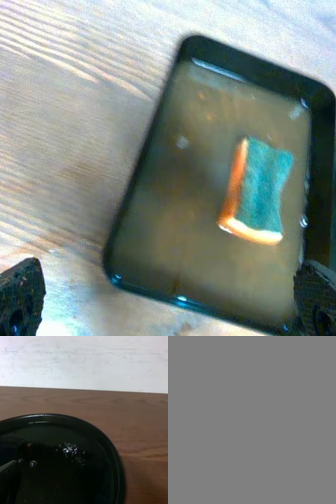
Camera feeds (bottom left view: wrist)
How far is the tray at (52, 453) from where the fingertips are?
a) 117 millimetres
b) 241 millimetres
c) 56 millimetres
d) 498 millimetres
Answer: b) 241 millimetres
